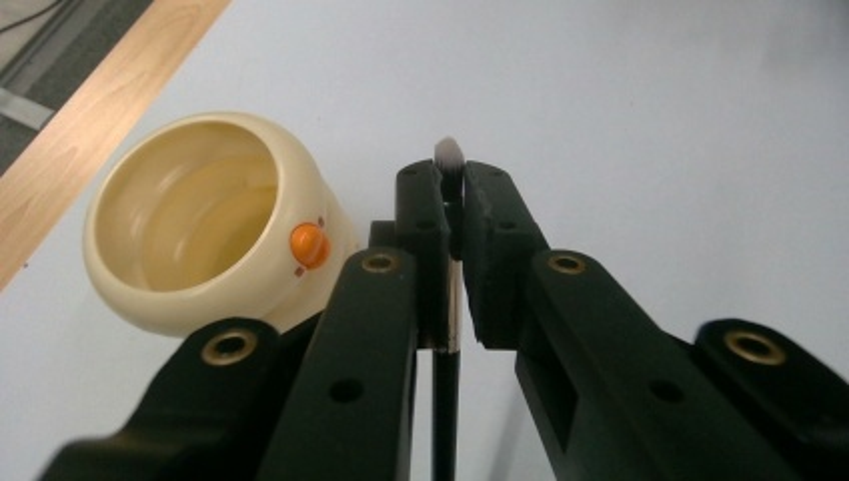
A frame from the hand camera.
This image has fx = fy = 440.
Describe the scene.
A black gripper holds a slim, brush-like object with a dark handle, a shiny metal section and a pale tip above a white surface. To its left is a rounded cream pot with an orange nose-like knob on its side. A wood-look border and a bit of the floor show at the top left.
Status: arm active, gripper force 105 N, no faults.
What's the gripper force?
105 N
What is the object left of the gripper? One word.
Pot
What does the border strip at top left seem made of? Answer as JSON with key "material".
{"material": "wood"}
